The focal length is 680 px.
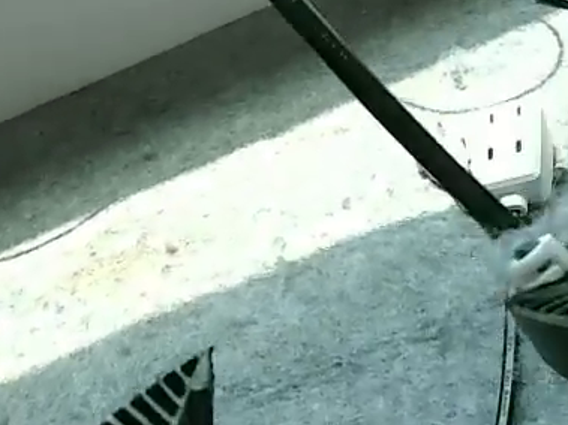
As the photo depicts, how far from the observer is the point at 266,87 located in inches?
16.21

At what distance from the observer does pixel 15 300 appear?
33.6 cm

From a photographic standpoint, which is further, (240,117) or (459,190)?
(240,117)

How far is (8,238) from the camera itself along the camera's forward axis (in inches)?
14.65

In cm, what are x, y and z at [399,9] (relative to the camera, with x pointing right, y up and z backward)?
(7.1, 12.5, -43.5)

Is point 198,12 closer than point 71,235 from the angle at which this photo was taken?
No

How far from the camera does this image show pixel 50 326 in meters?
0.32

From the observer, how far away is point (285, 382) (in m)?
0.26

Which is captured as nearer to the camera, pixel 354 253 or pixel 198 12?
pixel 354 253

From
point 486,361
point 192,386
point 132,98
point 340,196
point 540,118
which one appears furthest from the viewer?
point 132,98

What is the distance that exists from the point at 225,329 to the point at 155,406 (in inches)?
7.30

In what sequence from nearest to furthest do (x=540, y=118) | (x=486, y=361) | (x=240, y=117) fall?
(x=486, y=361) < (x=540, y=118) < (x=240, y=117)

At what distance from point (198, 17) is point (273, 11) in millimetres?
51

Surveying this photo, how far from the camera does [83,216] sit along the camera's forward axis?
36.9cm

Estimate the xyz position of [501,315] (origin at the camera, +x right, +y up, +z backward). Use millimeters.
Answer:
(83, -40, -264)

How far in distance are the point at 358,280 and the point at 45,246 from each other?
0.574ft

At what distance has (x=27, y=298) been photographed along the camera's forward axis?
1.097 feet

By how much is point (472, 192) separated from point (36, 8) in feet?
1.25

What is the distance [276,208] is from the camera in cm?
33.5

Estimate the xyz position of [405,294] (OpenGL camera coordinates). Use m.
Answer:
(0.050, -0.034, -0.280)

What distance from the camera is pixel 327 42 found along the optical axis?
0.13m

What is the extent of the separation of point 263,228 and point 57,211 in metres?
0.13

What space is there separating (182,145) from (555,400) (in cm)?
24.2
